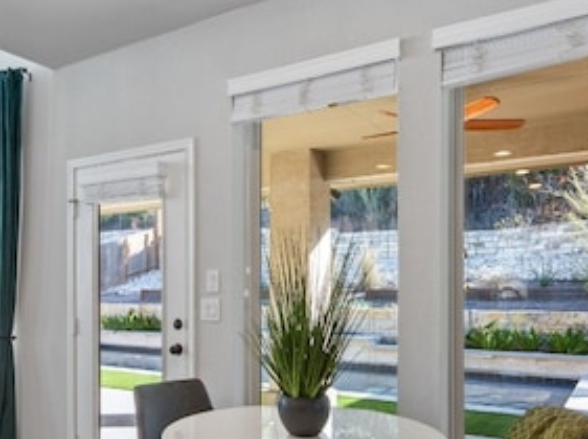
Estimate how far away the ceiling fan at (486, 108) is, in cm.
268.8
